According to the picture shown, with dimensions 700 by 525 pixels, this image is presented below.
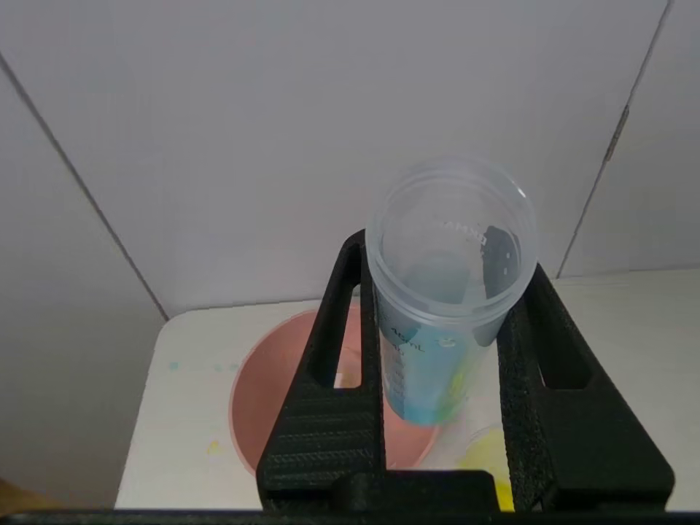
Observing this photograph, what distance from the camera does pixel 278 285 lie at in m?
0.460

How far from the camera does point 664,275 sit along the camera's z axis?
46.2cm

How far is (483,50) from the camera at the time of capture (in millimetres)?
288

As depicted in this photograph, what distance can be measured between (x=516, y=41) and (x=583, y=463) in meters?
0.286

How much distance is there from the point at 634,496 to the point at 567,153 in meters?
0.339

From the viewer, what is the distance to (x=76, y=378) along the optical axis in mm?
578

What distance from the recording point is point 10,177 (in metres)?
0.349

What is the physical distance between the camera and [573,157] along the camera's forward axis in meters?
0.355

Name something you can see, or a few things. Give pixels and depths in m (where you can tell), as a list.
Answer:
- beaker (489, 452)
- bowl (261, 394): 0.365 m
- clear graduated tube (433, 350)

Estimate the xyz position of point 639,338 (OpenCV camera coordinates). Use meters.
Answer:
(0.274, 0.072, 0.420)

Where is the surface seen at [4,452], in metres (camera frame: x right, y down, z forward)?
(-0.506, 0.279, 0.735)

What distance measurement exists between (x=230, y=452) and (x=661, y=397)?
369 millimetres

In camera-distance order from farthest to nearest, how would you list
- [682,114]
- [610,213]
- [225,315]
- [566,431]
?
1. [225,315]
2. [610,213]
3. [682,114]
4. [566,431]

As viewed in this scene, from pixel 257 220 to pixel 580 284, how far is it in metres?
0.326

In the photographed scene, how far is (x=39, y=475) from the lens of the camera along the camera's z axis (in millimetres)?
817

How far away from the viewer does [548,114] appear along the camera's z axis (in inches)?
12.76

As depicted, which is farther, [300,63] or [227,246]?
[227,246]

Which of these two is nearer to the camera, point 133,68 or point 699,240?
point 133,68
